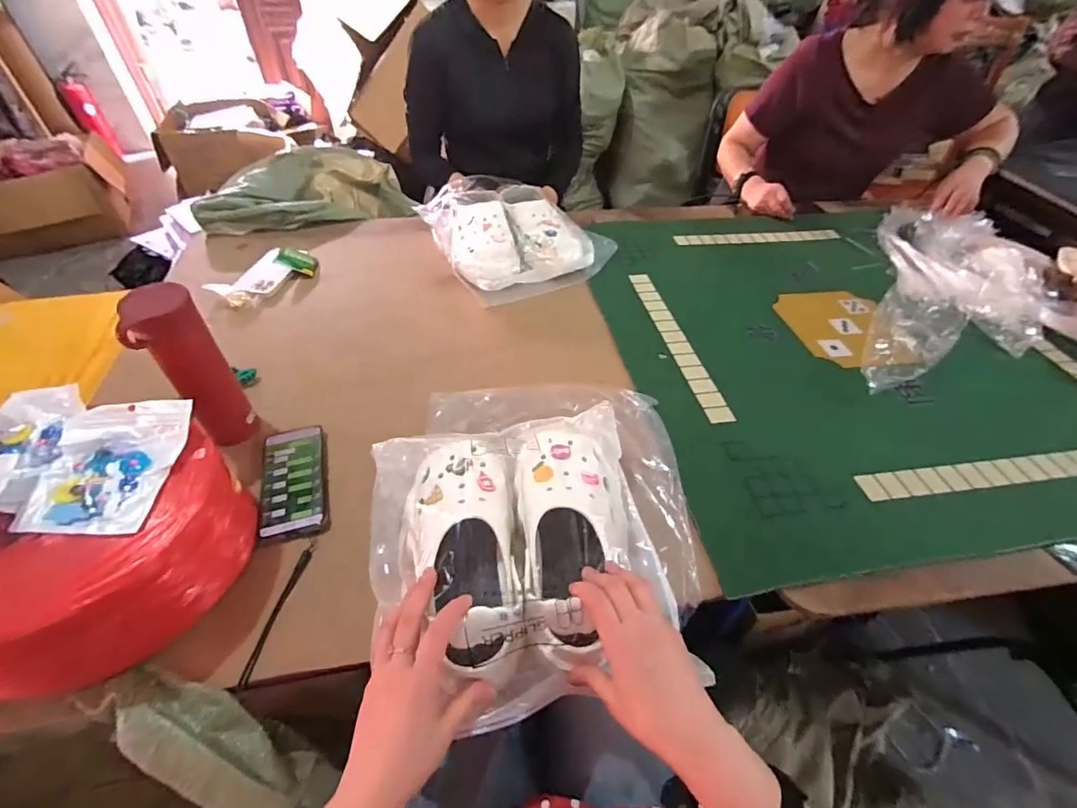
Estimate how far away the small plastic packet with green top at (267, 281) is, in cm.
91.7
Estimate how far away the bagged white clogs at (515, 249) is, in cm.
102.9
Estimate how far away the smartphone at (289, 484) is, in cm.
61.9
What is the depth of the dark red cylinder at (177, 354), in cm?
58.6
